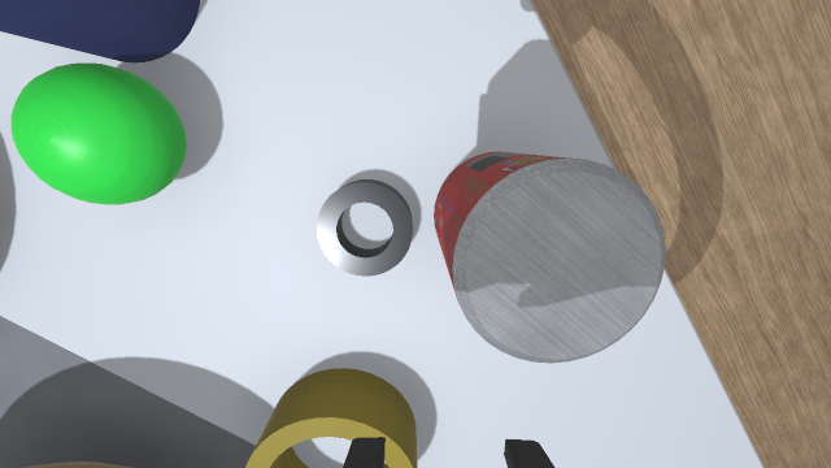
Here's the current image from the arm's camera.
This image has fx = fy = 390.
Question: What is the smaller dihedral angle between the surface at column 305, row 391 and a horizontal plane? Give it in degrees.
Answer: about 90°

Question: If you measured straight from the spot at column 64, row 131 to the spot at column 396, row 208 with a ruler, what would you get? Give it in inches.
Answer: about 5.8 inches

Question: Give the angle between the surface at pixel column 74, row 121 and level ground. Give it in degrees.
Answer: about 22°

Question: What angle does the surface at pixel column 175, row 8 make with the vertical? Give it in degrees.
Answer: about 1°

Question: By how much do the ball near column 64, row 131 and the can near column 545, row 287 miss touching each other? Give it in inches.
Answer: about 5.3 inches

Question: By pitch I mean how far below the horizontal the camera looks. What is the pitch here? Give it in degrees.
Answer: about 77°

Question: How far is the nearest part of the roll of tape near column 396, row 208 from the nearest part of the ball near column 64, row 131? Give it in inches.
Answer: about 2.9 inches

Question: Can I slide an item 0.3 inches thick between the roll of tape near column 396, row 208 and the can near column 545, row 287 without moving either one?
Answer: yes

